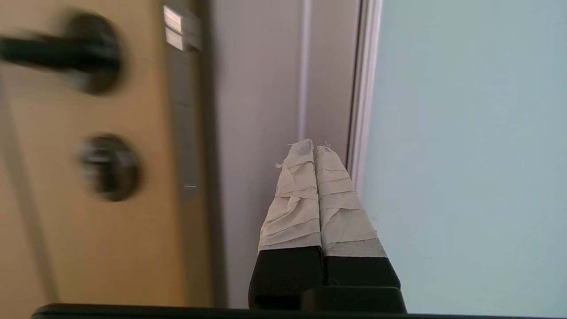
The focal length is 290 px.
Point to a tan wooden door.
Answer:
(88, 248)

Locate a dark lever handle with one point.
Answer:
(58, 53)

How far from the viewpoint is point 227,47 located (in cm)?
29.1

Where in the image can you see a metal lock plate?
(184, 115)

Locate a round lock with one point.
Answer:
(110, 166)

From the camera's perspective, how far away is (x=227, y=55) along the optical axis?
292 mm

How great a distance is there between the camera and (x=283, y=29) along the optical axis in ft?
0.906

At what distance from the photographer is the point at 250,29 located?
287 mm

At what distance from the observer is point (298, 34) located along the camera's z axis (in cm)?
27.4
